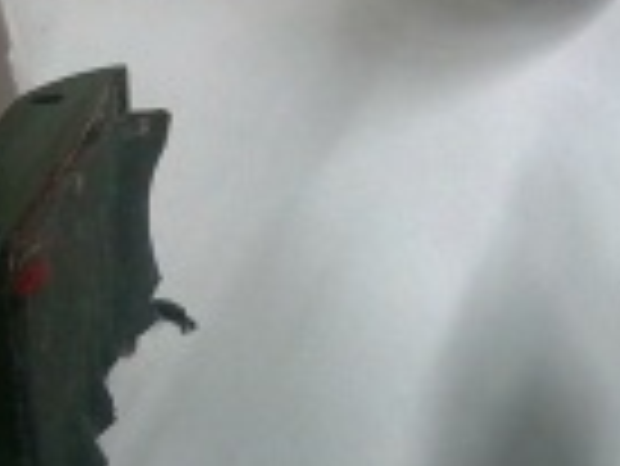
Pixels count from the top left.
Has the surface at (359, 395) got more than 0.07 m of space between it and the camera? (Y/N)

Y.

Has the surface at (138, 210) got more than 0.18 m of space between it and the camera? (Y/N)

N.

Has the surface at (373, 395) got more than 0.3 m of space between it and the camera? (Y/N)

N.

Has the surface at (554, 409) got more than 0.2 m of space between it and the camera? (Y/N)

N.

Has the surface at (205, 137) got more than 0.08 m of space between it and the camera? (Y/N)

Y.

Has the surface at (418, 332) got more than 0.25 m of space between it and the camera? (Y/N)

N.

